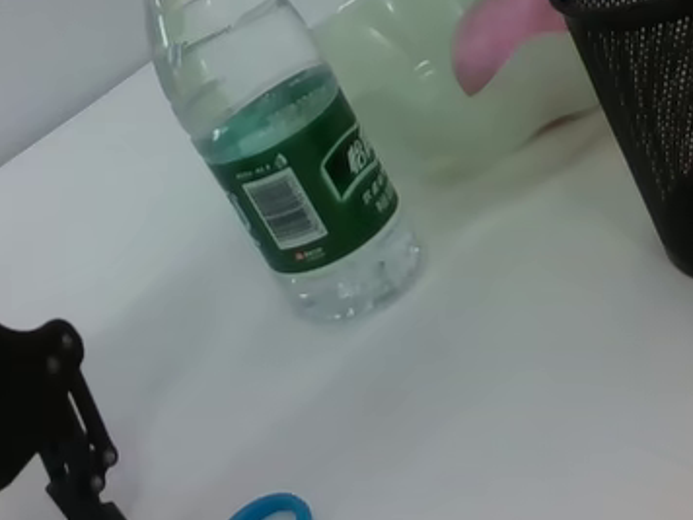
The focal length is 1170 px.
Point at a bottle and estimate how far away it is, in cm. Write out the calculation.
Pixel: (281, 145)
Edges: (190, 139), (326, 63)
Apparent span = √((326 − 190)² + (139 − 63)²) = 156 px
Physical span ≈ 5.8 cm
Distance = focal length × physical span / apparent span = 1170 × 5.8 / 156 = 43.5 cm
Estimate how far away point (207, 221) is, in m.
0.621
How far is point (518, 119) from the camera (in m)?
0.501
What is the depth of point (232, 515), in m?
0.393
